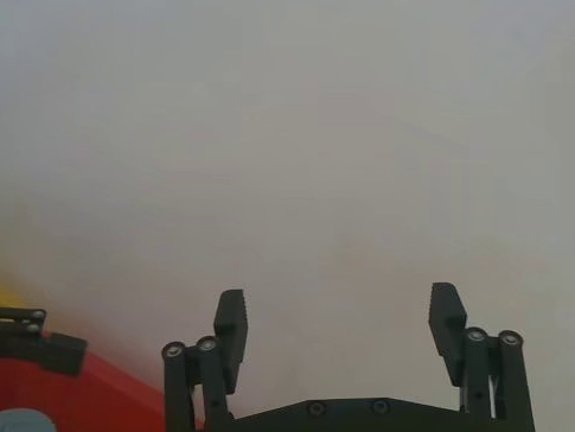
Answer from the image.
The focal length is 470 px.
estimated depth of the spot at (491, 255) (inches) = 10
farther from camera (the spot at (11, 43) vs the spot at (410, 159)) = spot at (11, 43)
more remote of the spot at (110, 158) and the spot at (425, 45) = spot at (110, 158)
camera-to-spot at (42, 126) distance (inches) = 14
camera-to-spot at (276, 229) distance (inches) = 12
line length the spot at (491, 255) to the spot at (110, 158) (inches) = 11
